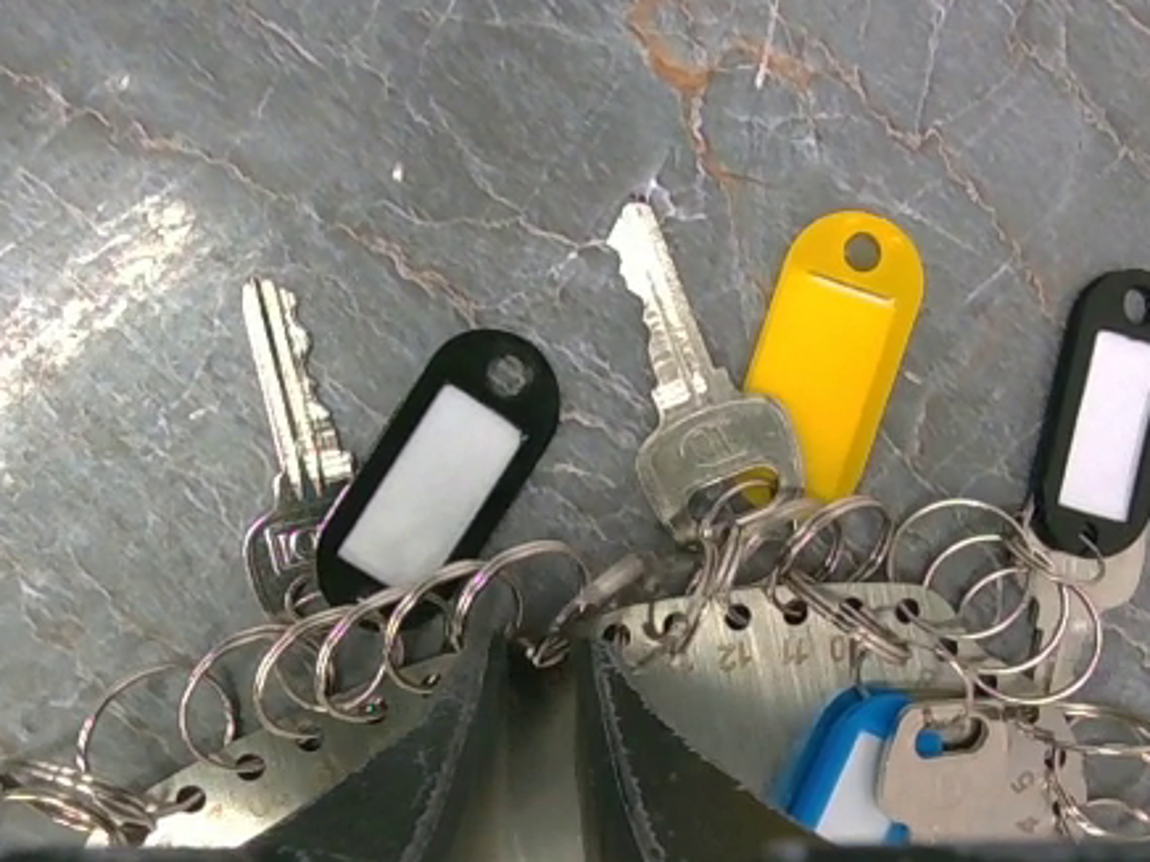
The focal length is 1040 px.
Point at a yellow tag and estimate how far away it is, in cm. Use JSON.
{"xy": [850, 293], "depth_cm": 15.9}
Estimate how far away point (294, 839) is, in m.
0.08
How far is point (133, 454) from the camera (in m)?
0.15
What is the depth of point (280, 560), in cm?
15.1
